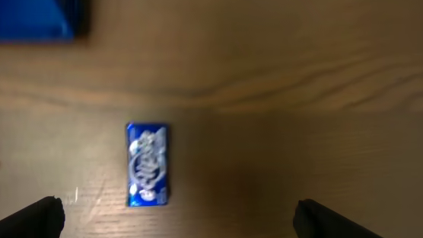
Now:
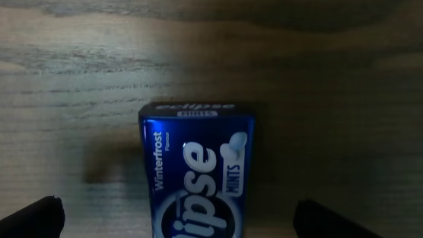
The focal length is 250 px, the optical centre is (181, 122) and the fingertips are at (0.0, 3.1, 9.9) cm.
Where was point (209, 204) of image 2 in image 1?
[150, 157]
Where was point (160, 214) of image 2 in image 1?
[131, 162]
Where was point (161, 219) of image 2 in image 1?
[132, 164]
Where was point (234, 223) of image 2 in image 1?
[162, 165]
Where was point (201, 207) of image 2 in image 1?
[147, 159]
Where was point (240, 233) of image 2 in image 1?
[166, 172]
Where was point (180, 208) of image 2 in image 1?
[139, 160]
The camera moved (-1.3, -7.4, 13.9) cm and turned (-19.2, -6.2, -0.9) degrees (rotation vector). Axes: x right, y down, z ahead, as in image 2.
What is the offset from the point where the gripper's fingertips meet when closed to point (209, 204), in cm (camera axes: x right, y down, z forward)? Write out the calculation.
In image 1: (150, 157)
Lens distortion: small
Without the rotation = (150, 157) rotated by (19.2, 6.2, 0.9) degrees = (177, 72)
Shift in y = 72 − 204 = -132 px
Pixels from centre = 72 − 122 = -50 px
Depth = (focal length × move down − pixels from centre × move ahead) ÷ shift = (250 × (-7.4) − (-50) × 13.9) ÷ (-132) = (-1850 − (-695)) ÷ (-132) = -1155 ÷ (-132) = 8.8 cm
Right of the camera = (x − centre x) × depth ÷ focal length = (209 − 181) × 8.8 ÷ 250 = 1.0 cm
Down from the camera = (y − centre y) × depth ÷ focal length = (204 − 122) × 8.8 ÷ 250 = 2.9 cm
From the fingertips = (right, down, depth) − fingertips = (1.0, 2.9, 8.8) − (0.0, 3.1, 9.9) = (1.0, -0.2, -1.1) cm
Between the fingers? yes
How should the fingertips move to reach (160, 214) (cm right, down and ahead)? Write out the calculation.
In image 1: (131, 162)
Lens distortion: small
Without the rotation = (131, 162) rotated by (19.2, 6.2, 0.9) degrees = (159, 77)
Shift in y = 77 − 214 = -137 px
Pixels from centre = 77 − 122 = -45 px
Depth = (focal length × move down − pixels from centre × move ahead) ÷ shift = (250 × (-7.4) − (-45) × 13.9) ÷ (-137) = (-1850 − (-625.5)) ÷ (-137) = -1224.5 ÷ (-137) = 8.9 cm
Right of the camera = (x − centre x) × depth ÷ focal length = (160 − 181) × 8.9 ÷ 250 = -0.7 cm
Down from the camera = (y − centre y) × depth ÷ focal length = (214 − 122) × 8.9 ÷ 250 = 3.3 cm
From the fingertips = (right, down, depth) − fingertips = (-0.7, 3.3, 8.9) − (0.0, 3.1, 9.9) = (-0.7, 0.2, -1.0) cm
Between the fingers? yes
